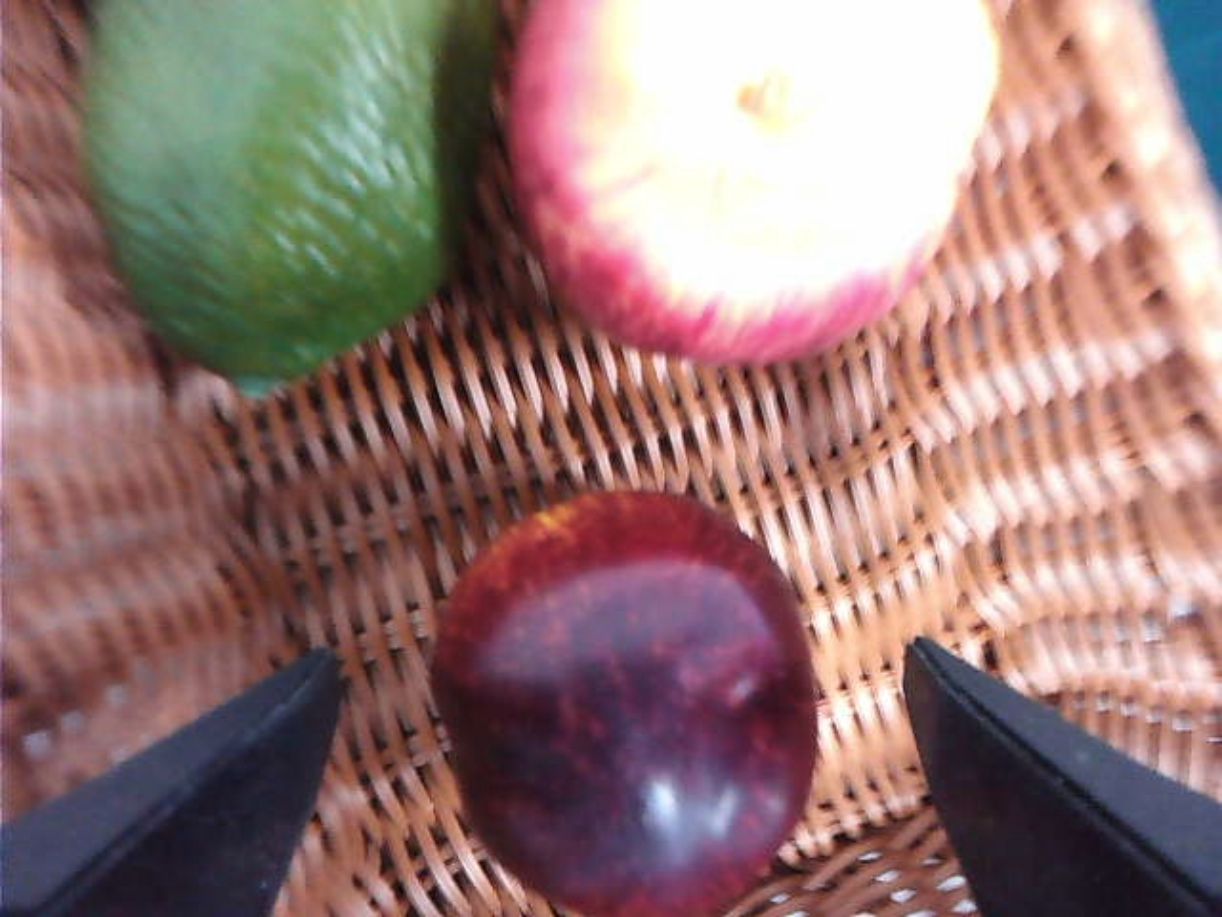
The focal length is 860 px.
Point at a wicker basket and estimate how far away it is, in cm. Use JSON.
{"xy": [955, 440], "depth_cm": 17.4}
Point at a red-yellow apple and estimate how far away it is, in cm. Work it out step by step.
Position in the image: (755, 155)
Endpoints: (516, 181), (967, 181)
Size in pixels = 967 - 516 = 451 px
True size ≈ 6.2 cm
Distance = focal length · true size / size in pixels = 860 · 6.2 / 451 = 11.8 cm
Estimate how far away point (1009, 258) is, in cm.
15.4
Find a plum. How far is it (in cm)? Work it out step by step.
Position in the image: (629, 709)
Endpoints: (436, 703), (816, 703)
Size in pixels = 816 - 436 = 380 px
True size ≈ 5.4 cm
Distance = focal length · true size / size in pixels = 860 · 5.4 / 380 = 12.2 cm
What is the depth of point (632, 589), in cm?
11.6
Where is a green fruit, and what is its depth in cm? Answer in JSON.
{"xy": [270, 161], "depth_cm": 11.6}
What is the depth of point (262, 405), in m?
0.16
